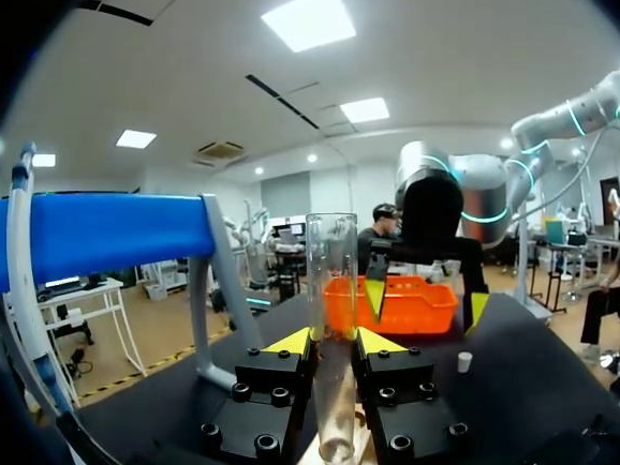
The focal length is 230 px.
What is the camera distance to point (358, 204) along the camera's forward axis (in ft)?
17.412

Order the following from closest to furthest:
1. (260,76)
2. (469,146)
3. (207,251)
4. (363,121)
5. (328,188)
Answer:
1. (207,251)
2. (260,76)
3. (363,121)
4. (469,146)
5. (328,188)

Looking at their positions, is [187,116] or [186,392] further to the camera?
[187,116]

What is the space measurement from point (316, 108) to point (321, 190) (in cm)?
300.9

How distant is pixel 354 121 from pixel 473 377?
11.597ft

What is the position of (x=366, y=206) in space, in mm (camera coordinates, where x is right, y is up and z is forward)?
(1316, 626, 5228)

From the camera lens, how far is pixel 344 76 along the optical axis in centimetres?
206.9

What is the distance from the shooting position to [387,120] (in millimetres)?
3171

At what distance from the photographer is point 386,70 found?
6.180 feet

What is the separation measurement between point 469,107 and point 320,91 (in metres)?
2.149

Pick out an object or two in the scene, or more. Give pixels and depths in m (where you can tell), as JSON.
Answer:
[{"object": "orange tray", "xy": [398, 305], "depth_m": 0.384}, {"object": "small white stopper", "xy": [466, 360], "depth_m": 0.229}, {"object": "clear test tube", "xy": [331, 282]}, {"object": "pipette", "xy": [334, 410]}]

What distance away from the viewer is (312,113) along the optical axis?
2.939 meters

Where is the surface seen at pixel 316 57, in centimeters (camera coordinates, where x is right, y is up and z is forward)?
(1.8, 170.1, 172.3)

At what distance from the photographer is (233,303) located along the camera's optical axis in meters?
0.235

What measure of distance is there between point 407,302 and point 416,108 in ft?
10.822

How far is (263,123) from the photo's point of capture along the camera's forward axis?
311.4 centimetres

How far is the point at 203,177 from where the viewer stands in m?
4.884

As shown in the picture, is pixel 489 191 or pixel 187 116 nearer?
pixel 489 191
